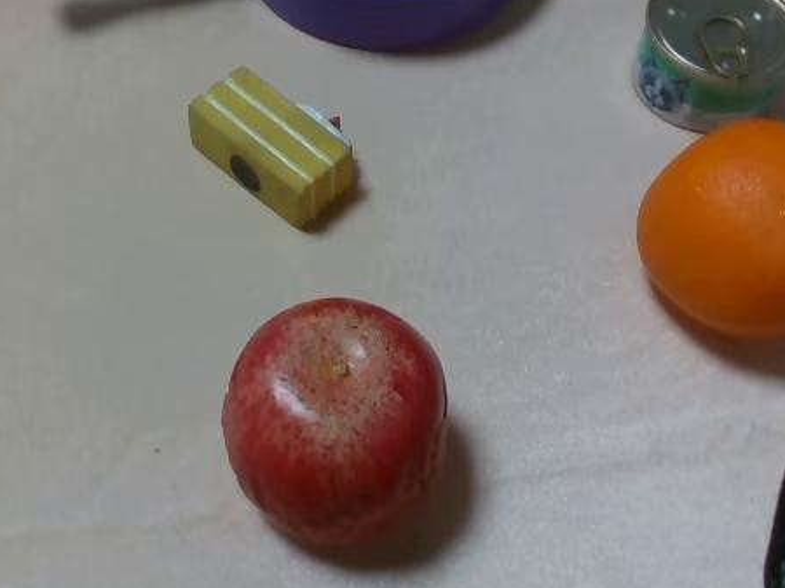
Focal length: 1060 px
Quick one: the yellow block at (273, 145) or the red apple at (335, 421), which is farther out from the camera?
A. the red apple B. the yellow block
B
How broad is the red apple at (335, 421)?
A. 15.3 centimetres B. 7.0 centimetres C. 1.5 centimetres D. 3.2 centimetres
B
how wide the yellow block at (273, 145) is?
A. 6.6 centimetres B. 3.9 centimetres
B
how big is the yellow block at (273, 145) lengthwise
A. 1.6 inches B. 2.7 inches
B
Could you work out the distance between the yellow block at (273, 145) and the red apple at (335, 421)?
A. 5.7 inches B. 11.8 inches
A
